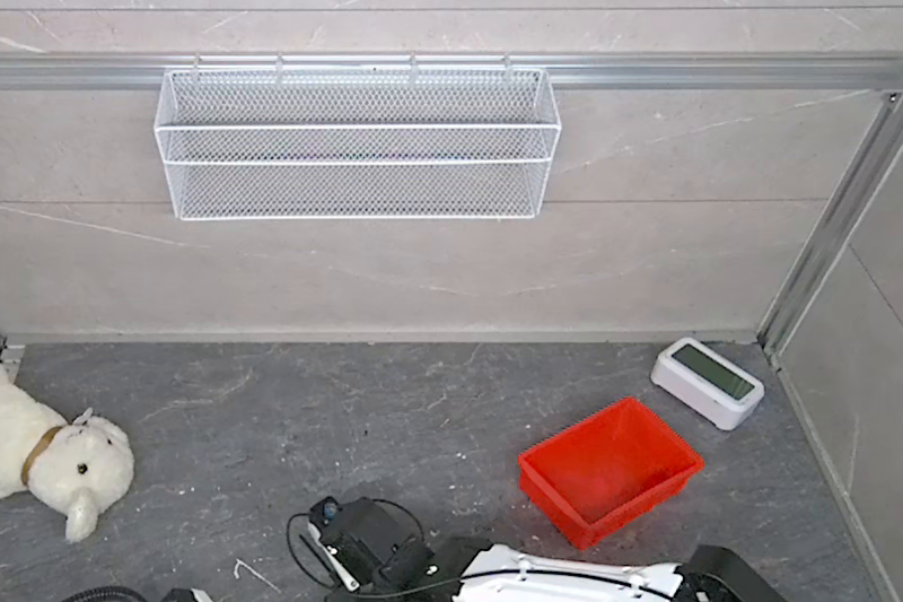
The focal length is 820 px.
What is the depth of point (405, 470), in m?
1.087
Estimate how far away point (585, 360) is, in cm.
121.6
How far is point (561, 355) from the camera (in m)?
1.226
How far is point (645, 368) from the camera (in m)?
1.204
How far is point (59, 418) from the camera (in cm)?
104.2
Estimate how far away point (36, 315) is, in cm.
124.1
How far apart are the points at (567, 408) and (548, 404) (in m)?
0.028
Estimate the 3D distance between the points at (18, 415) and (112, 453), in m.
0.124
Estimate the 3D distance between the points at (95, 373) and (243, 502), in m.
0.325
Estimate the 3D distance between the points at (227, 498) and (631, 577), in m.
0.608
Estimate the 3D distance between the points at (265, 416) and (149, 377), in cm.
19.0
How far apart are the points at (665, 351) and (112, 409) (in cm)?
78.5
